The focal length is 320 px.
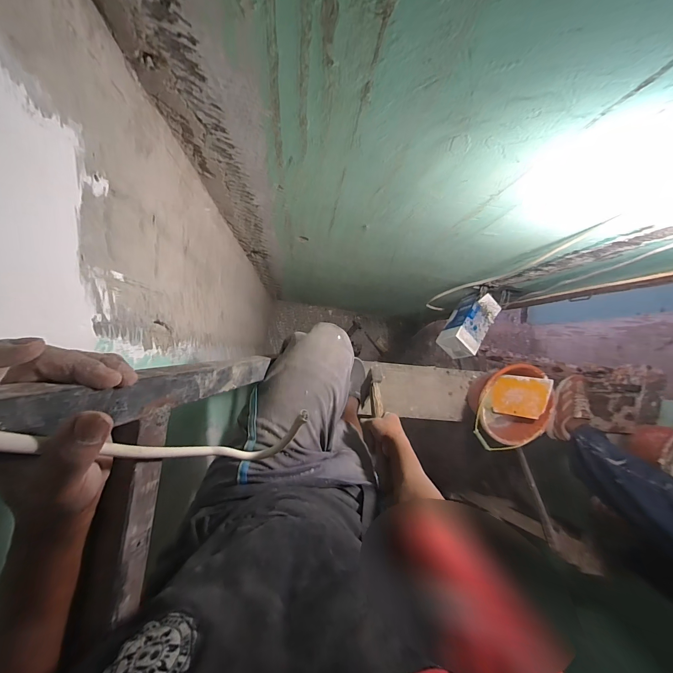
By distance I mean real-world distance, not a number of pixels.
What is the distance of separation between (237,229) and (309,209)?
308mm

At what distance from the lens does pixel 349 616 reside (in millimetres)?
227

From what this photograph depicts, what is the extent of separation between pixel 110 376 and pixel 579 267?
1.05 metres

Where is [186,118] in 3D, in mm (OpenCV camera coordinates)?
(-217, -316, 471)

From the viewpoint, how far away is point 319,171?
55.7 cm

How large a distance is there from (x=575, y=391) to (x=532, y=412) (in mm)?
356

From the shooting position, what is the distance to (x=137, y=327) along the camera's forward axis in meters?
0.48

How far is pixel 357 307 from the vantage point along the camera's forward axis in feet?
7.86

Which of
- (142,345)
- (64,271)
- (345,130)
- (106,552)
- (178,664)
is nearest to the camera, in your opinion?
(178,664)

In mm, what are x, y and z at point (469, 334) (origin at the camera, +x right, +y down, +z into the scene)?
(480, -8, 1154)

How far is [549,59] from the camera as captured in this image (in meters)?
0.30

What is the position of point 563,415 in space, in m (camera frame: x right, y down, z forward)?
(0.979, 0.338, 1.371)

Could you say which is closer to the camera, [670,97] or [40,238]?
[40,238]

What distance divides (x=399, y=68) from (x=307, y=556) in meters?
0.51

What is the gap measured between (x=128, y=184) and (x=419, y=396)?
123.5cm

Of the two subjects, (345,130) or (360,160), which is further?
(360,160)

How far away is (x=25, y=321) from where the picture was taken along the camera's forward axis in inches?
10.99

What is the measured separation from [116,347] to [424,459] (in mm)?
2473

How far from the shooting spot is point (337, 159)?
20.24 inches

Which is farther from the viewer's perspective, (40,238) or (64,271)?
(64,271)

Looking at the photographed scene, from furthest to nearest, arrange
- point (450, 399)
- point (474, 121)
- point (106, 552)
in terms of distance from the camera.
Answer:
point (450, 399) → point (474, 121) → point (106, 552)

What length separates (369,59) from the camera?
12.98 inches

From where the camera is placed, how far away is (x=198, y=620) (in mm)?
222
